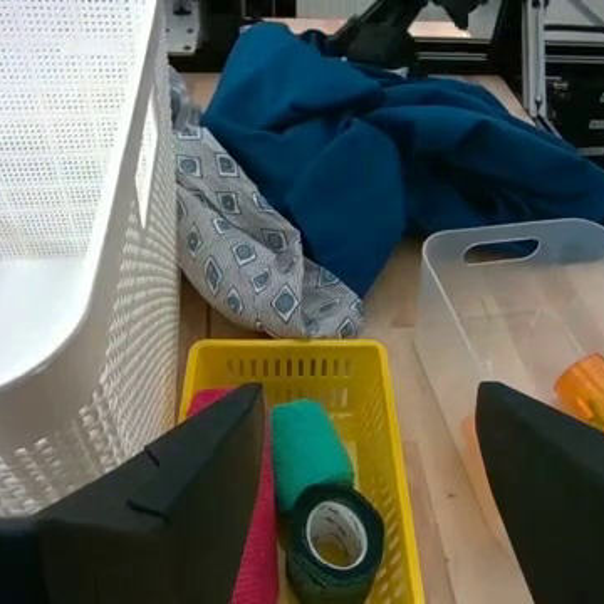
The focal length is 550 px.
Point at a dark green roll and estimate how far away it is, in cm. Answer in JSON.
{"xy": [338, 522], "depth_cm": 26.1}
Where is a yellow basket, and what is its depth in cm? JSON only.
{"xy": [329, 371], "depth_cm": 33.4}
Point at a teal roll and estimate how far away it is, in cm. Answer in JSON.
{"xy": [311, 460], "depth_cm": 28.3}
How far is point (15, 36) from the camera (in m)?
0.307
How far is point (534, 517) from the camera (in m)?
0.083
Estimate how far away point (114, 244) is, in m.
0.128
